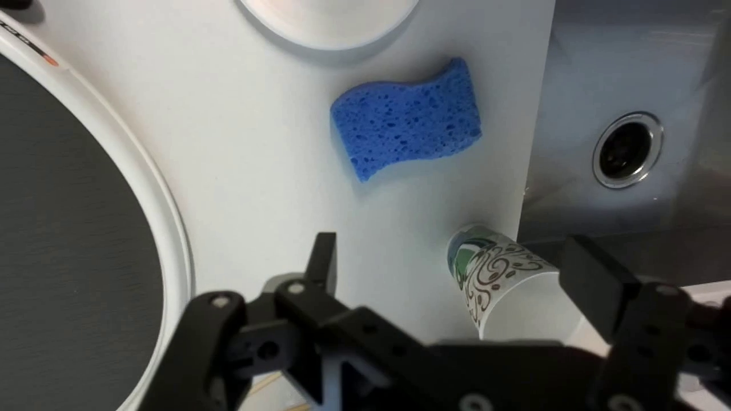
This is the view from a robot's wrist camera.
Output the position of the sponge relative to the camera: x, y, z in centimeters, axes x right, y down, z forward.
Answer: (2.9, -6.8, 33.3)
